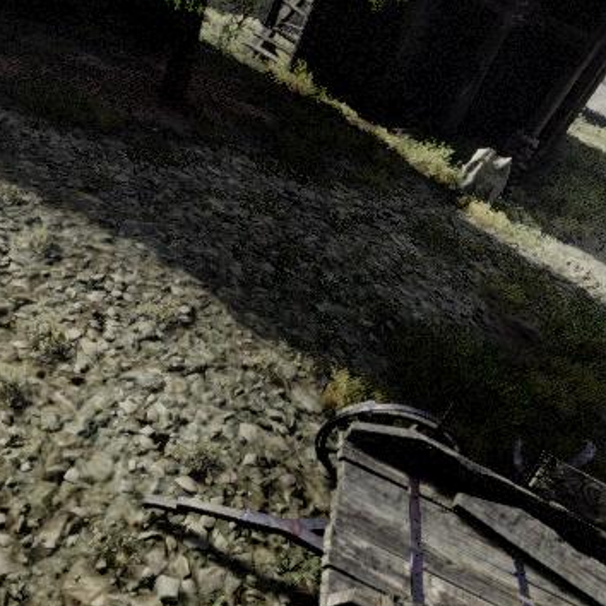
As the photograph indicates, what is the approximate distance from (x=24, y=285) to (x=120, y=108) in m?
6.17

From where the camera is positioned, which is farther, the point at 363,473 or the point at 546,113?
the point at 546,113

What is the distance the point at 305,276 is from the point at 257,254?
77cm

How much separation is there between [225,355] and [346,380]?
4.45ft

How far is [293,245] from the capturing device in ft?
27.7

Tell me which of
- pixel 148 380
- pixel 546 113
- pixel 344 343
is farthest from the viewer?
pixel 546 113

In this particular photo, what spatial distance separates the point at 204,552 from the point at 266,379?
2.24m

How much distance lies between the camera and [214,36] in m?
20.7

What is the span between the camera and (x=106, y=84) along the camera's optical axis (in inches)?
434

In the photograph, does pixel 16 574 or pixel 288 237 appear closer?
pixel 16 574

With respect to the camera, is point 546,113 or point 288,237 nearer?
point 288,237

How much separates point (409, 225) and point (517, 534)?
7951mm

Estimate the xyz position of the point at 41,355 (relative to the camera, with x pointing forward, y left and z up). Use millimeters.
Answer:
(4695, 2381, -473)

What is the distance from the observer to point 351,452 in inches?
163

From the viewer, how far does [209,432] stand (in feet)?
16.0

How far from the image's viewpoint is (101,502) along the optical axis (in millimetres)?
3809

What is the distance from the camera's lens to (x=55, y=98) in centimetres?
878

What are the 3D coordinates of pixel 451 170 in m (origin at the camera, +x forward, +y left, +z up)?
(15.64, -3.82, 3.46)

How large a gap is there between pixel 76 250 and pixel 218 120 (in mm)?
6828

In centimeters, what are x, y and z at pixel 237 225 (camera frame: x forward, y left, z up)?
(855, 107, 118)

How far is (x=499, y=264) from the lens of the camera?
12.0 meters

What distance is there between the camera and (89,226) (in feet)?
22.3

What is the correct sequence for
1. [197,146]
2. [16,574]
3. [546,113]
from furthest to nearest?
[546,113]
[197,146]
[16,574]
